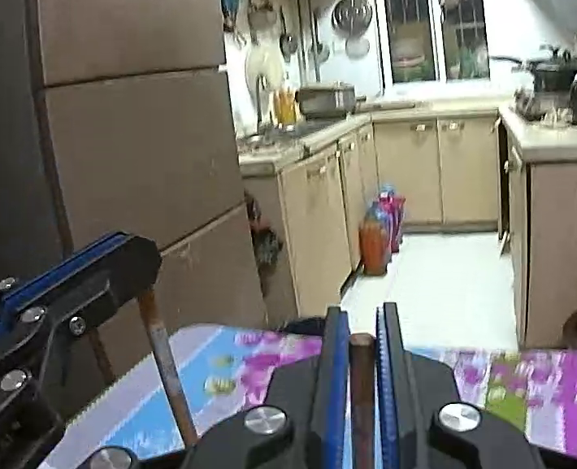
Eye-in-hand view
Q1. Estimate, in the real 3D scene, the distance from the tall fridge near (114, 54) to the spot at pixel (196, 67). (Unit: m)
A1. Estimated: 0.257 metres.

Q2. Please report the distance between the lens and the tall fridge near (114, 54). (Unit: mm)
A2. Looks like 847 millimetres.

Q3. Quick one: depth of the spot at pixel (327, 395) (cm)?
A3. It's 9.1 centimetres away.

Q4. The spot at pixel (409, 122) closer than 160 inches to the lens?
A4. Yes

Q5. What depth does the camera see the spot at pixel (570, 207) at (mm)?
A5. Estimated at 1347 millimetres.

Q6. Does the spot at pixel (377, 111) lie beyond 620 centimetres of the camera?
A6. No

